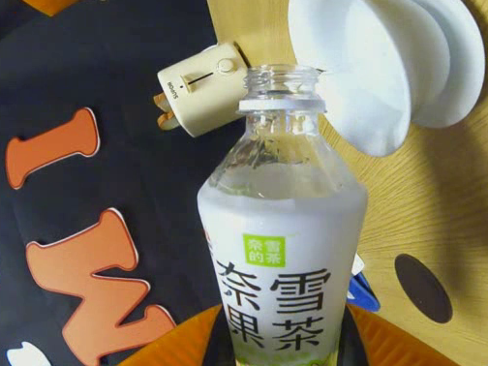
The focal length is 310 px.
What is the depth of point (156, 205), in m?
0.641
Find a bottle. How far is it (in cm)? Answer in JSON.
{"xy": [282, 195], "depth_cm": 8.5}
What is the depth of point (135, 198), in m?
0.636
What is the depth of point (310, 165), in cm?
9.2
